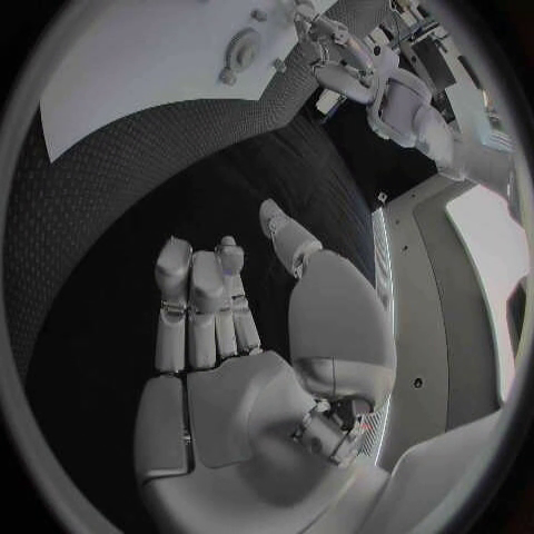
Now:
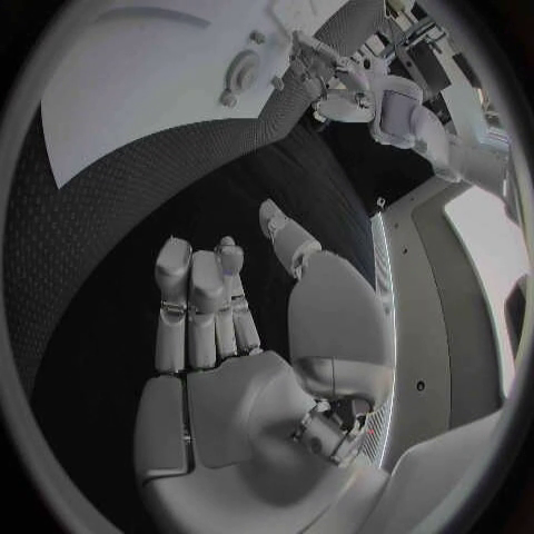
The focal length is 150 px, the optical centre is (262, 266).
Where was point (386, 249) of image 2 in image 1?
[387, 246]
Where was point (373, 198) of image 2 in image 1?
[374, 193]
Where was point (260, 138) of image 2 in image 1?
[261, 123]
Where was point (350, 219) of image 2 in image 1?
[351, 213]
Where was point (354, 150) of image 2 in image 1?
[356, 144]
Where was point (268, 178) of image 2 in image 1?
[269, 167]
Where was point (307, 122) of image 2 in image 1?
[309, 113]
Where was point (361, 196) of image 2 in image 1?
[362, 190]
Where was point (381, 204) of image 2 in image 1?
[382, 199]
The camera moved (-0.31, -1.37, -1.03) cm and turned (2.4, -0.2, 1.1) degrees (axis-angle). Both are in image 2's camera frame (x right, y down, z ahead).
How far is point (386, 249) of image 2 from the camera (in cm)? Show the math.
Match in image 1: (387, 246)
Lens distortion: too large to triangulate
Estimated depth ≈ 195.4 cm
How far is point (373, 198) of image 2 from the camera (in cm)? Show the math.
Match in image 1: (374, 193)
Lens distortion: too large to triangulate
Estimated depth ≈ 231.8 cm
